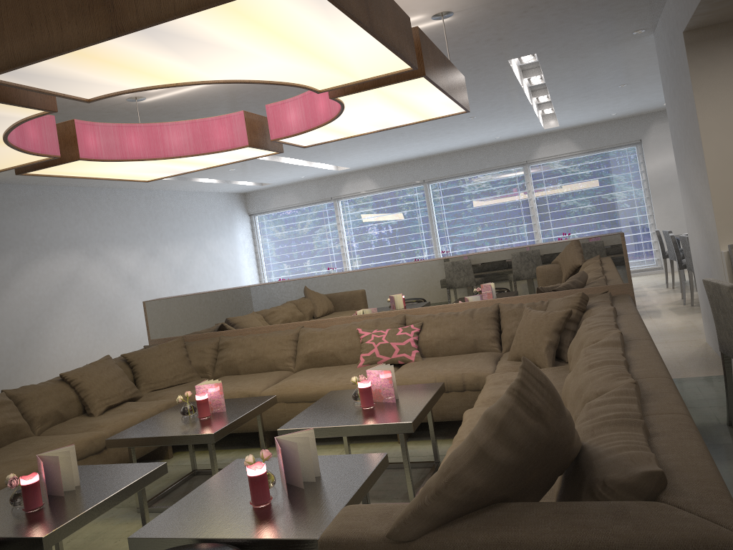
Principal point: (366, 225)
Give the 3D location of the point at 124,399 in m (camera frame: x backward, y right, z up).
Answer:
(-4.17, -1.59, -1.15)

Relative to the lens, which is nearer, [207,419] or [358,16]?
[358,16]

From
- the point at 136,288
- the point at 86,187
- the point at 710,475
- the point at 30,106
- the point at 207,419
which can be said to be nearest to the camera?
the point at 710,475

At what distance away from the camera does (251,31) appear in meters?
1.95

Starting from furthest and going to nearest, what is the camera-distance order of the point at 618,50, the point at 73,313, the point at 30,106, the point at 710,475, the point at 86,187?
the point at 86,187
the point at 73,313
the point at 618,50
the point at 30,106
the point at 710,475

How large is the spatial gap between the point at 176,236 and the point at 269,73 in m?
8.08

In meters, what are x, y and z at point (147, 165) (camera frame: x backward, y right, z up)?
(-4.04, -1.40, 0.38)

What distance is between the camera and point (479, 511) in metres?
1.30

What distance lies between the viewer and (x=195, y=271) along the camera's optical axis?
10.4m

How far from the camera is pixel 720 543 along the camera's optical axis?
3.50ft

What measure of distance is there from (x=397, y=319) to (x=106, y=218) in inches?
226

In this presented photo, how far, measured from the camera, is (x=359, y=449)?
12.3 feet

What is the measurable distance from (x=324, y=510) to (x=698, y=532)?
1.16 metres

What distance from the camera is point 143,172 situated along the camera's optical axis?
4290mm

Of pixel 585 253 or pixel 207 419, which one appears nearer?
pixel 207 419

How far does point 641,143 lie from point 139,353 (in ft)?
27.4

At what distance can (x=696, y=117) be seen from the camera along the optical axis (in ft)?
12.9

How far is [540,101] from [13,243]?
21.8 ft

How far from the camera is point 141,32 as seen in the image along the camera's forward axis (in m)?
1.83

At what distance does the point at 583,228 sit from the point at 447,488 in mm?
9770

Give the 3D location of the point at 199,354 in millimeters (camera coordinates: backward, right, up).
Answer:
(-4755, -1256, -968)

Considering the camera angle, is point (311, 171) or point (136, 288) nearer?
point (136, 288)

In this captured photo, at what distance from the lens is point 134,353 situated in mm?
4594
